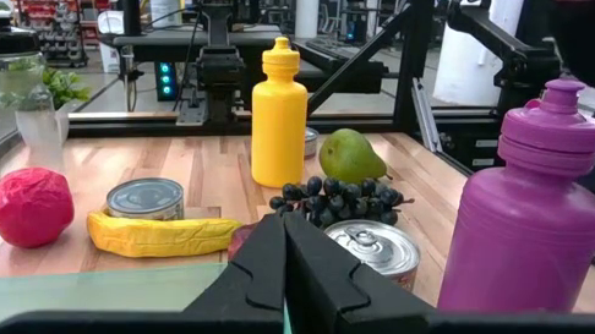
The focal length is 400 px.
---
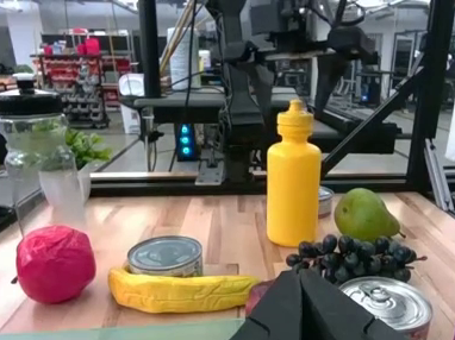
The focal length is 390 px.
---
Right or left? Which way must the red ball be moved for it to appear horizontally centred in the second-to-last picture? Right
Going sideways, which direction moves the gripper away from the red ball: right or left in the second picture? Right
